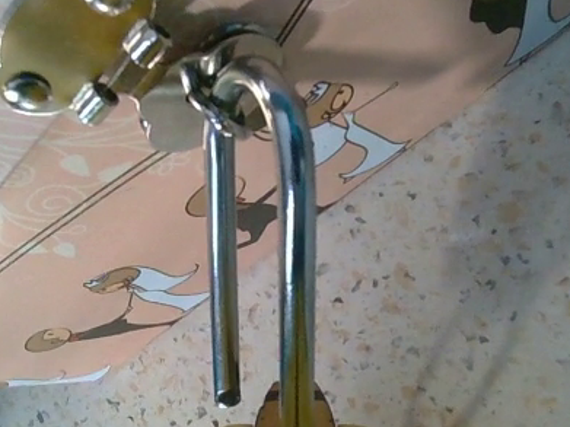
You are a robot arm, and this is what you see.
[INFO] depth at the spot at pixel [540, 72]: 11cm
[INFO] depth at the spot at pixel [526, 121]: 11cm
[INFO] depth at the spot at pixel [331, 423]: 9cm
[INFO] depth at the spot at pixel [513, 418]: 10cm
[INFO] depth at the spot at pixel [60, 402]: 18cm
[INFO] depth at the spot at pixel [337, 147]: 11cm
